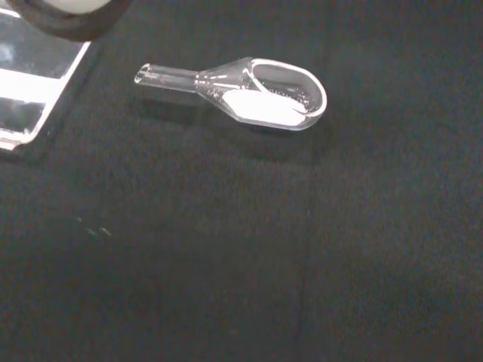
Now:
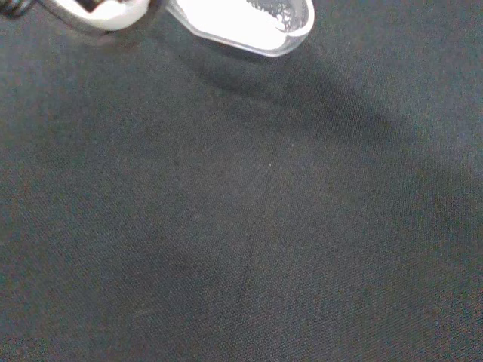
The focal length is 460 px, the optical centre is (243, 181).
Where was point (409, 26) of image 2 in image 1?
[399, 93]
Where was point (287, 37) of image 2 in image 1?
[306, 117]
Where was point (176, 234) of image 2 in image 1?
[247, 271]
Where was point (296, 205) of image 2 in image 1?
[331, 241]
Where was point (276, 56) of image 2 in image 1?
[301, 129]
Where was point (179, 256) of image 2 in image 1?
[252, 287]
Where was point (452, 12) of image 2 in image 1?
[433, 77]
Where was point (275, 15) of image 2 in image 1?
[296, 101]
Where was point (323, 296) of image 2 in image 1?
[359, 306]
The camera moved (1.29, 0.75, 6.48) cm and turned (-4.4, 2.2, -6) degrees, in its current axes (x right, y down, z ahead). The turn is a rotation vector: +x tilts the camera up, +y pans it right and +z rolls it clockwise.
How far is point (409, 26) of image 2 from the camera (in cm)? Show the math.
In image 1: (399, 93)
Lens distortion: small
Corrected for the turn = (399, 93) rotated by (4.4, -2.2, 6) degrees = (392, 73)
Shift in y = 73 − 26 = 47 px
Pixels from centre = 73 − 181 = -108 px
Depth = (focal length × move down − pixels from centre × move ahead) ÷ shift = (460 × 0.75 − (-108) × 6.48) ÷ 47 = (345 − (-699.84)) ÷ 47 = 1044.84 ÷ 47 = 22.2 cm
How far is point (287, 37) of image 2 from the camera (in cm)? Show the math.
In image 1: (306, 117)
Lens distortion: small
Corrected for the turn = (306, 117) rotated by (4.4, -2.2, 6) degrees = (297, 87)
Shift in y = 87 − 37 = 50 px
Pixels from centre = 87 − 181 = -94 px
Depth = (focal length × move down − pixels from centre × move ahead) ÷ shift = (460 × 0.75 − (-94) × 6.48) ÷ 50 = (345 − (-609.12)) ÷ 50 = 954.12 ÷ 50 = 19.1 cm
